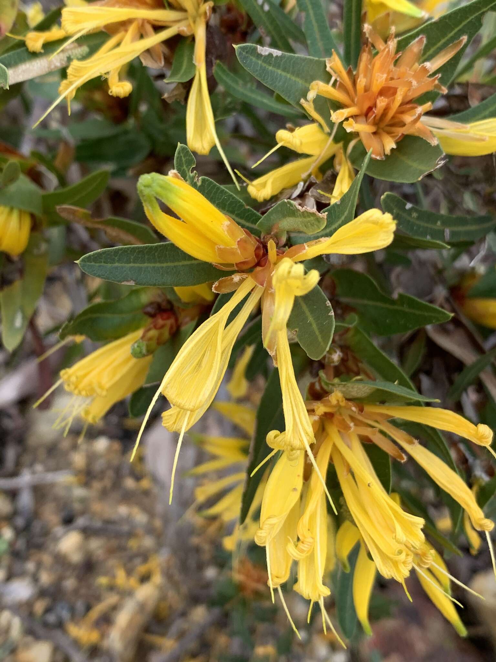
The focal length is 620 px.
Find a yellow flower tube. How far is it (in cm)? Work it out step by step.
Location: (363, 587)
Opposite edges: (363, 545), (365, 633)
Size in the image = sqrt((365 - 363)^2 + (633 - 545)^2) = 88 px
Actual size ≈ 2.7 cm
Depth = focal length * actual size / size in the image = 620 * 2.7 / 88 = 19.0 cm
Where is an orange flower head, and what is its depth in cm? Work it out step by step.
Location: (385, 91)
Opposite edges: (335, 122), (465, 39)
Size in the image = sqrt((465 - 335)^2 + (122 - 39)^2) = 154 px
Actual size ≈ 3.9 cm
Depth = focal length * actual size / size in the image = 620 * 3.9 / 154 = 15.7 cm
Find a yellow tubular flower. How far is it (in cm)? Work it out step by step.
Location: (111, 62)
Opposite edges: (36, 123), (186, 21)
Size in the image = sqrt((186 - 36)^2 + (123 - 21)^2) = 181 px
Actual size ≈ 5.0 cm
Depth = focal length * actual size / size in the image = 620 * 5.0 / 181 = 17.1 cm
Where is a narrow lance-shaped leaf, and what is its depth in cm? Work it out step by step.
Location: (149, 265)
Opposite edges: (78, 261), (228, 272)
Size in the image = sqrt((228 - 78)^2 + (272 - 261)^2) = 150 px
Actual size ≈ 3.4 cm
Depth = focal length * actual size / size in the image = 620 * 3.4 / 150 = 14.1 cm
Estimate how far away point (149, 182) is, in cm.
12.8
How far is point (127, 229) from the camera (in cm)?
19.0
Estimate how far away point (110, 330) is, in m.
0.188
